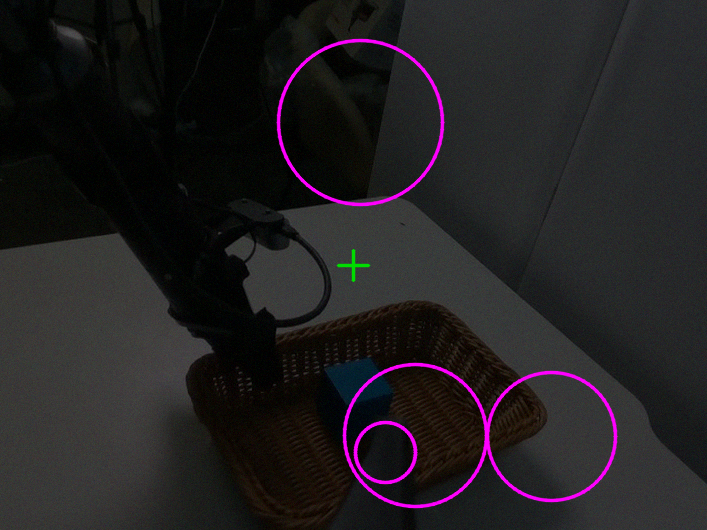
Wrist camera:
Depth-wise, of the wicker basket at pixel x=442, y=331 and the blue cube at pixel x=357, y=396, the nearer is the blue cube.
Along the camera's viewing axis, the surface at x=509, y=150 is 93.2 cm out.
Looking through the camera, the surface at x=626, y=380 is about 83.4 cm away.
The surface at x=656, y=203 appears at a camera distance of 75.5 cm.
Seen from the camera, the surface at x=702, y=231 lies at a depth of 71.4 cm.
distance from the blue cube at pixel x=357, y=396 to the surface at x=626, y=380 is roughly 40.8 cm
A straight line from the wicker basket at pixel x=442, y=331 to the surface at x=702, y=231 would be 29.1 cm long.
